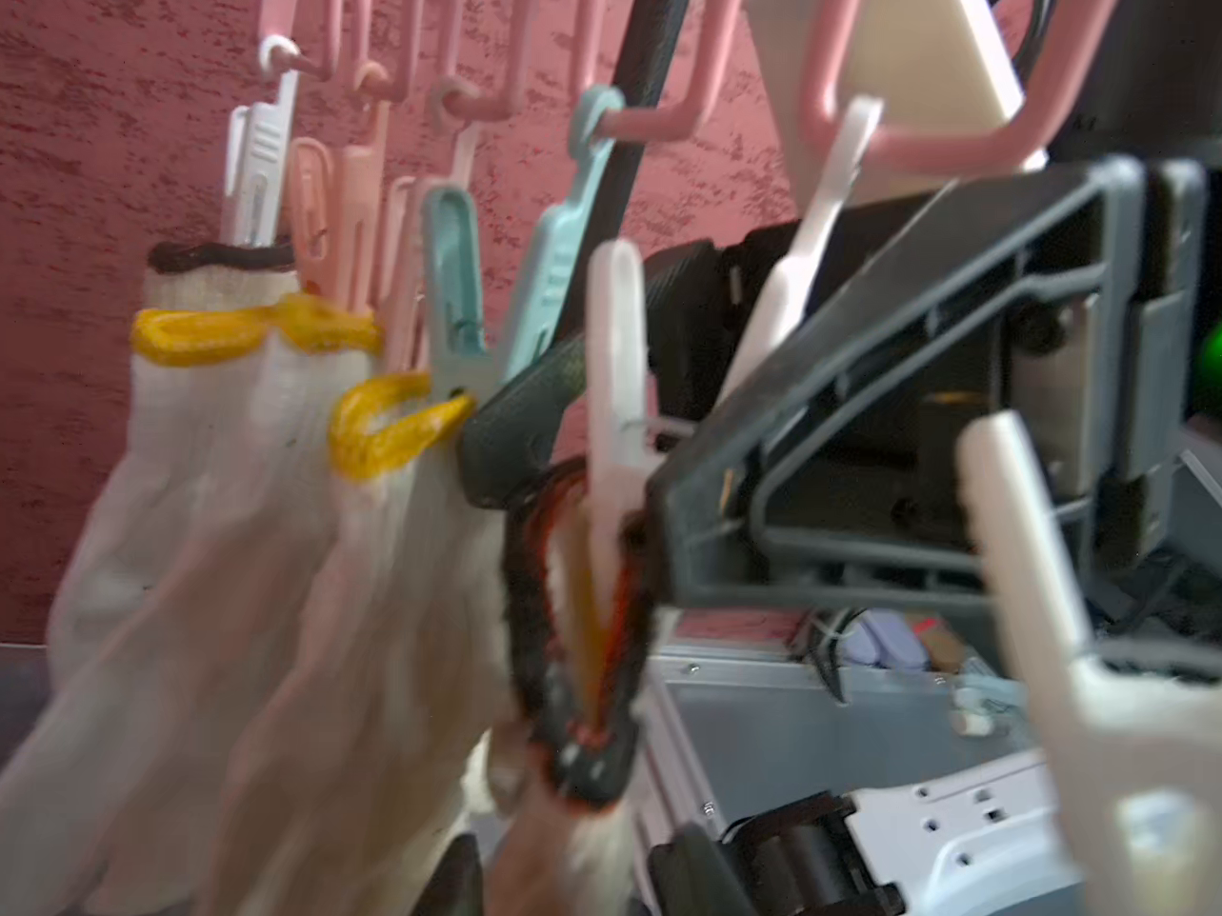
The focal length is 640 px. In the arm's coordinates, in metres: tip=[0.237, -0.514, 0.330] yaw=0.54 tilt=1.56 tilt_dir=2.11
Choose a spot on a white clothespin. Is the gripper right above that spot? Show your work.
White clothespin: pixel (611, 374)
Spot straight below the gripper: (578, 859)
Offset right in the image ≈ -0.013 m (as if seen from straight overhead; perspective puts the point's pixel right of the landing spot)
Offset up in the image ≈ 0.025 m
Image right, in the arm's axes = (cos(yaw), sin(yaw)) = (cos(0.54), sin(0.54)) = (0.858, 0.514)
Image up, in the arm's axes = (-sin(yaw), cos(yaw)) = (-0.514, 0.858)
Move = offset right × image right + offset up × image up = -0.013 × (0.858, 0.514) + 0.025 × (-0.514, 0.858) = (-0.024, 0.015) m
Goal = tip + move = (0.237, -0.514) + (-0.024, 0.015) = (0.213, -0.499) m
Length of the move = √((-0.024)² + 0.015²) = 0.028 m
Lined up (within 0.02 m)? 0.028 ≥ 0.02, so no
